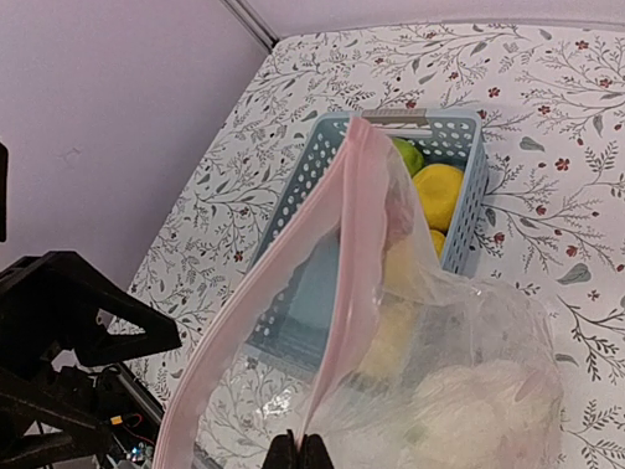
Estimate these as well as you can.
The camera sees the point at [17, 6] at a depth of 50 cm.
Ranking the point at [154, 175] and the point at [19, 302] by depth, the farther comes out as the point at [154, 175].
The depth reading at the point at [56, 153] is 62 cm.
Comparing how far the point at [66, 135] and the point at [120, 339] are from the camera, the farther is the point at [66, 135].
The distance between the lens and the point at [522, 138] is 44 cm.
